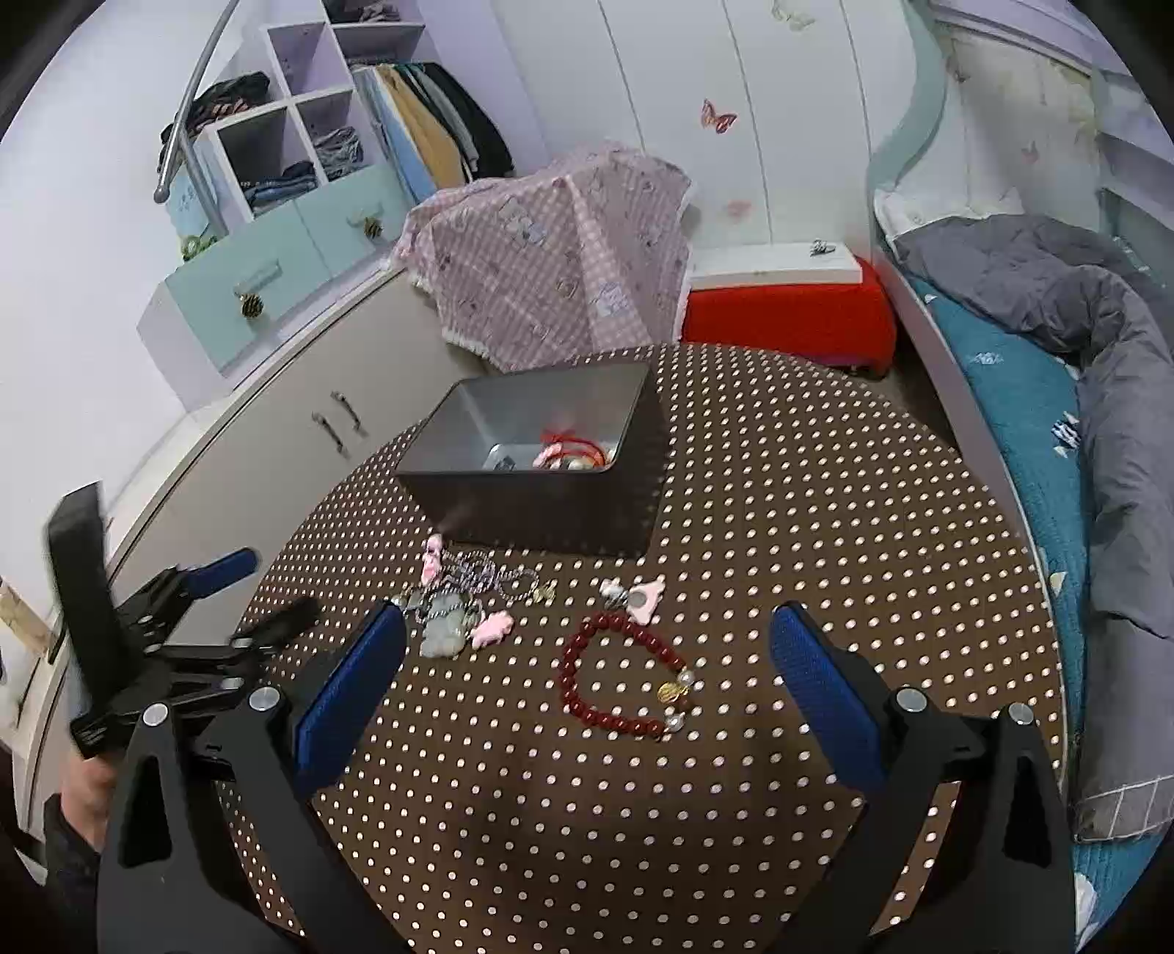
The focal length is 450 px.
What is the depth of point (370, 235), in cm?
95.1
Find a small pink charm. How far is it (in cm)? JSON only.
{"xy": [495, 627], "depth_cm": 22.9}
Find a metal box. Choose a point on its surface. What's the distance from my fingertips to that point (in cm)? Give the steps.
Where the fingertips would meet: pixel (588, 603), depth ≈ 12.9 cm
Metal box: pixel (601, 511), depth ≈ 22.1 cm
Ahead = object depth − fingertip depth = 22.1 − 12.9 = 9.2 cm
Right of the fingertips ≈ 0.7 cm
Down from the fingertips ≈ -2.0 cm
Distance = √(ahead² + right² + down²) = √(9.2² + 0.7² + (-2.0)²) = 9.4 cm
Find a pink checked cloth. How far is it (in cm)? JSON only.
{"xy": [560, 263], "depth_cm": 93.2}
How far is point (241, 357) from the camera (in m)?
0.707
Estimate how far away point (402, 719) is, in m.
0.207
